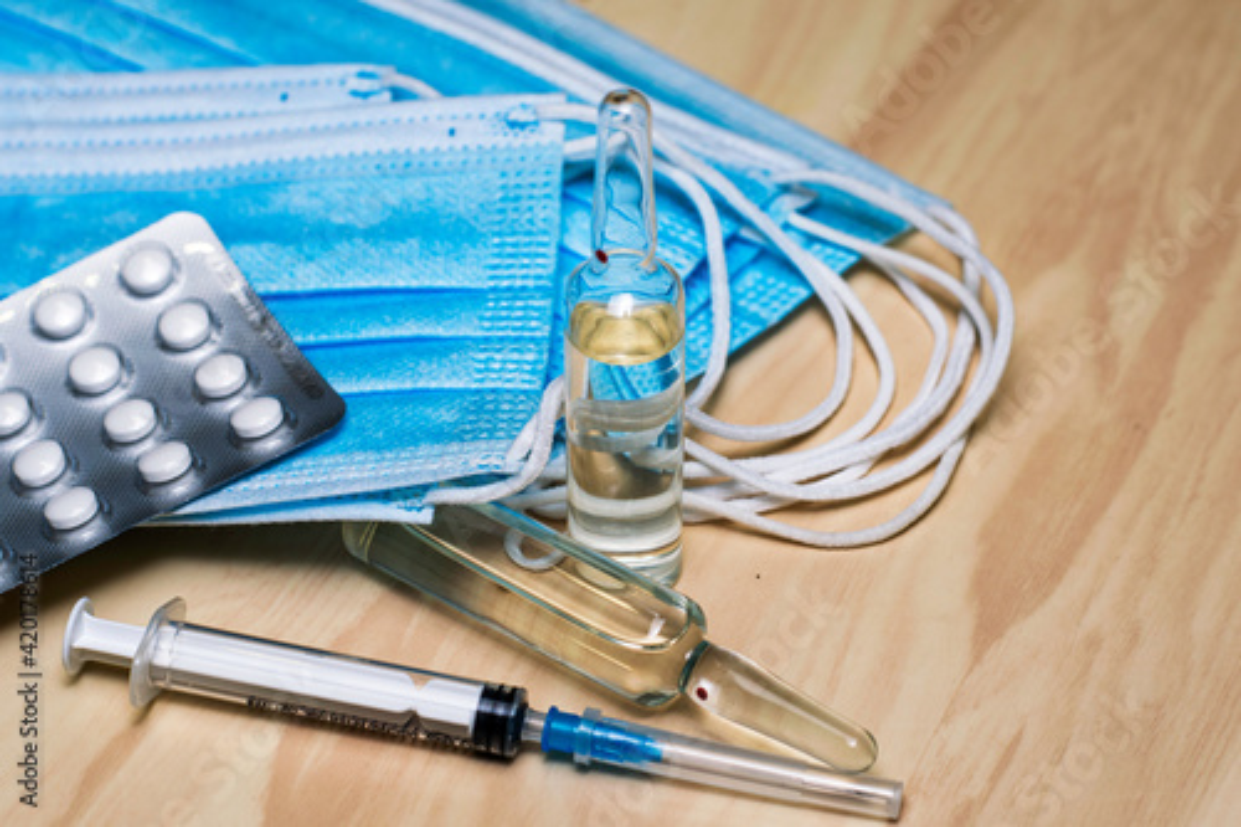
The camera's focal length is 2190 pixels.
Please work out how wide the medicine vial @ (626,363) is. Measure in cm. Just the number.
1.7
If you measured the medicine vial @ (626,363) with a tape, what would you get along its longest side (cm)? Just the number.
7.0
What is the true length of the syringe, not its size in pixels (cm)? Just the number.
12.4
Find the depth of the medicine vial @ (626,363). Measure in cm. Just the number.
31.6
